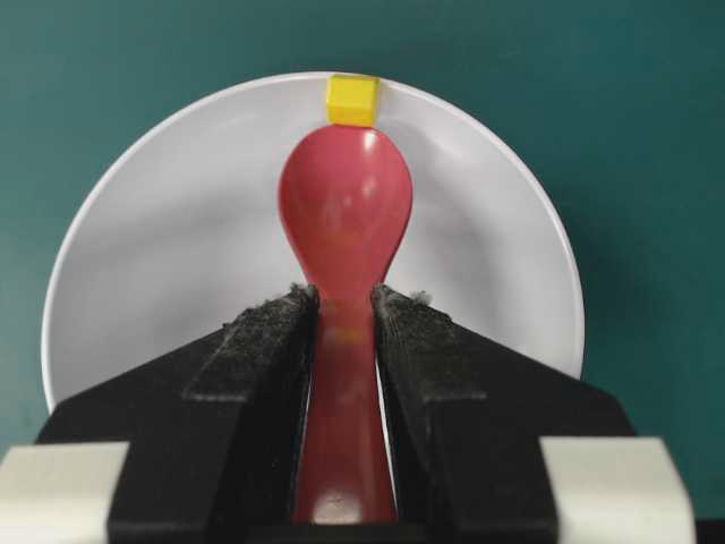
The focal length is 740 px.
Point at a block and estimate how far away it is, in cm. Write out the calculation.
Pixel: (351, 93)
Endpoints: (326, 99), (376, 102)
Size in pixels = sqrt((376 - 326)^2 + (102 - 99)^2) = 50 px
Actual size ≈ 1.4 cm
Distance = focal length * actual size / size in pixels = 740 * 1.4 / 50 = 20.7 cm
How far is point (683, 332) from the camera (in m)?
0.27
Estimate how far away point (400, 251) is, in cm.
26.9
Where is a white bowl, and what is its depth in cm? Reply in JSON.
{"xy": [175, 244], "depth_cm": 25.2}
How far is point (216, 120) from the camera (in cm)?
23.9
